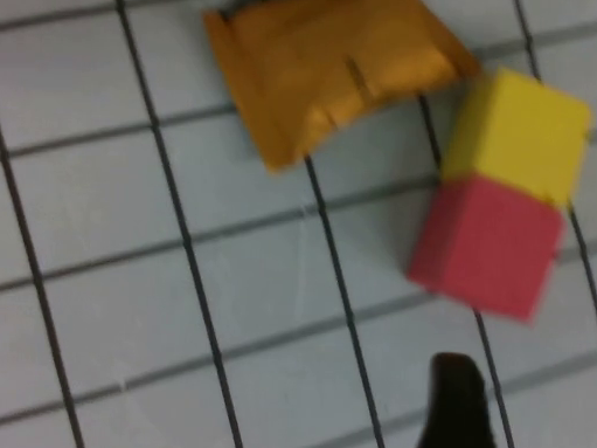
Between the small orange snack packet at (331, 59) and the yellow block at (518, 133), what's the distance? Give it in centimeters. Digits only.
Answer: 6.9
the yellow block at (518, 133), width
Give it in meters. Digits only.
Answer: 0.047
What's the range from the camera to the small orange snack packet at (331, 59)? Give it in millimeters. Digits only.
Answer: 247
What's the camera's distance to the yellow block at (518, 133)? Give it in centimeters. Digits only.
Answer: 24.0
